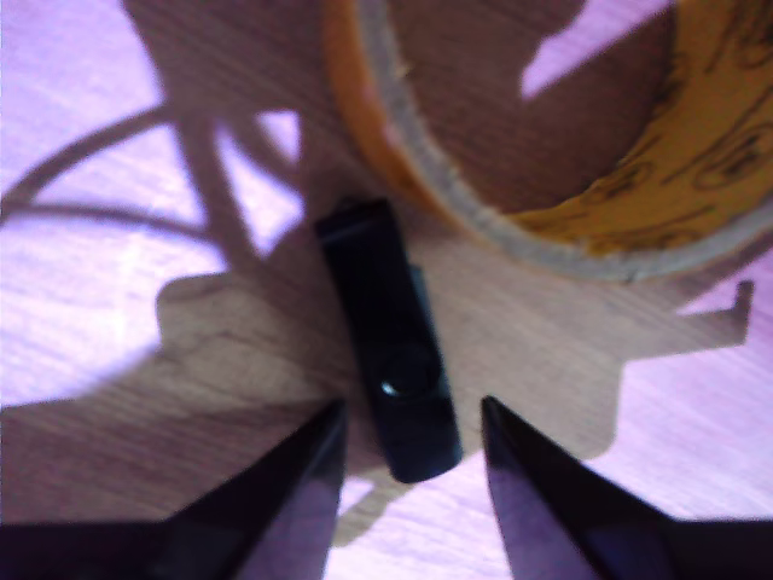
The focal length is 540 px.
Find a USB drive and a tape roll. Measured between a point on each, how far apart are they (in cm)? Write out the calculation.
USB drive: pixel (389, 340), depth ≈ 12.2 cm
Tape roll: pixel (568, 158), depth ≈ 13.1 cm
Offset across the image ≈ 6.0 cm
Depth offset = 13.1 - 12.2 = 0.9 cm
Total distance = √(offset across the image² + depth offset²) = √(6.0² + 0.9²) = 6.1 cm
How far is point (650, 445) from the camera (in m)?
0.160
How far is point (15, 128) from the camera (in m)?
0.109
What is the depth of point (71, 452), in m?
0.128
